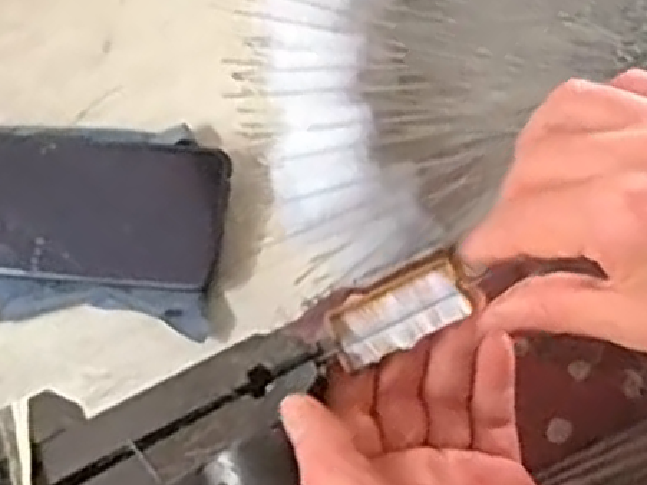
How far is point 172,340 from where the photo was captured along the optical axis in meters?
0.53

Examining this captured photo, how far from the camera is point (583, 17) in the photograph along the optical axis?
0.54 metres

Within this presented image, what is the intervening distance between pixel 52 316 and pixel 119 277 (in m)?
0.04

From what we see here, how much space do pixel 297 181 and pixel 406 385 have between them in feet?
0.47

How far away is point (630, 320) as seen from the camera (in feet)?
1.02

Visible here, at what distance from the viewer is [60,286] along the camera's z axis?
542mm

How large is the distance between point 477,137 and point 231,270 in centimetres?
15.0

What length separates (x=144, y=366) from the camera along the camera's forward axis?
527 millimetres

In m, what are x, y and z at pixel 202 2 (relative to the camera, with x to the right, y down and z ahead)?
(-0.073, -0.147, 0.603)

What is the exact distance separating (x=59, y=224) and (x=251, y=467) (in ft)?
0.84

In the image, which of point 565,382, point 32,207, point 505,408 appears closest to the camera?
point 505,408

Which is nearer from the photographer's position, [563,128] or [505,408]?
[563,128]

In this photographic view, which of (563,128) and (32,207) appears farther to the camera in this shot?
(32,207)

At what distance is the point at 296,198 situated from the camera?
1.547 feet

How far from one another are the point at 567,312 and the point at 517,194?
4.3 cm

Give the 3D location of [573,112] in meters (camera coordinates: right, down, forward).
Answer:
(0.084, -0.044, 0.324)

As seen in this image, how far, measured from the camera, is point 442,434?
1.183 feet

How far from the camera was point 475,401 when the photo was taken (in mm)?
363

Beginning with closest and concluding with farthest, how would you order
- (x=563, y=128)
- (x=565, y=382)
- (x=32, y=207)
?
(x=563, y=128)
(x=565, y=382)
(x=32, y=207)

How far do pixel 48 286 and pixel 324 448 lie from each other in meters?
0.27

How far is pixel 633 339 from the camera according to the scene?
0.31 m

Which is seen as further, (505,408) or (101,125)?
(101,125)

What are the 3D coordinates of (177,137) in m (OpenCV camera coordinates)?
(-0.080, -0.059, 0.552)
